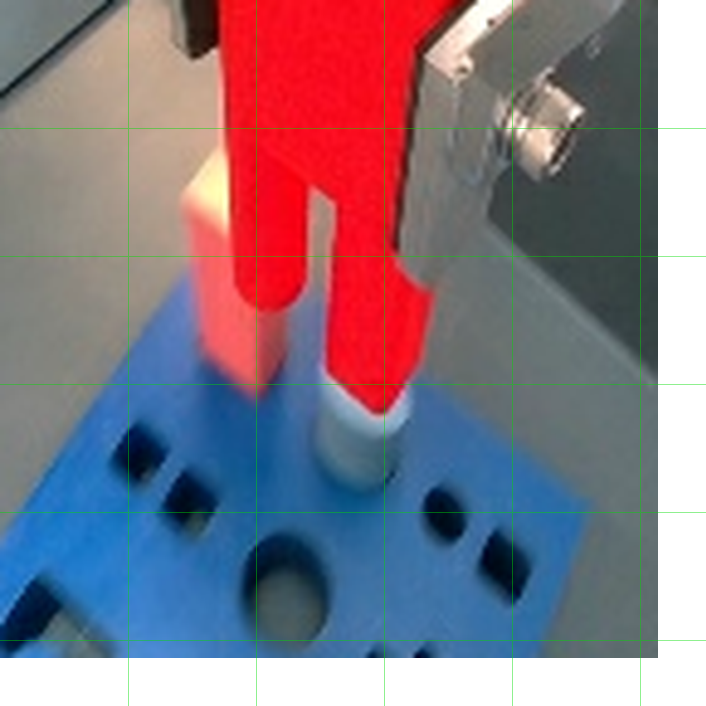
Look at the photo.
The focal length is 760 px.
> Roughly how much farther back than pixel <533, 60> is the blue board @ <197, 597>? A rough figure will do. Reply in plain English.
Something like 0.26 m.
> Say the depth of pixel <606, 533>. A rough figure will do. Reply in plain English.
The depth is 0.44 m.
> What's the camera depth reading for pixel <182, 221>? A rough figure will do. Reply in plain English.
Approximately 0.50 m.
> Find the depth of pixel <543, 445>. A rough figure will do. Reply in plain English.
0.45 m.
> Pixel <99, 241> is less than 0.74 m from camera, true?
Yes
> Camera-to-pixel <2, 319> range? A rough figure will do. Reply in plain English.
0.46 m, roughly.
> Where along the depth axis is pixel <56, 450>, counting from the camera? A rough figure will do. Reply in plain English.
The camera is 0.43 m from pixel <56, 450>.
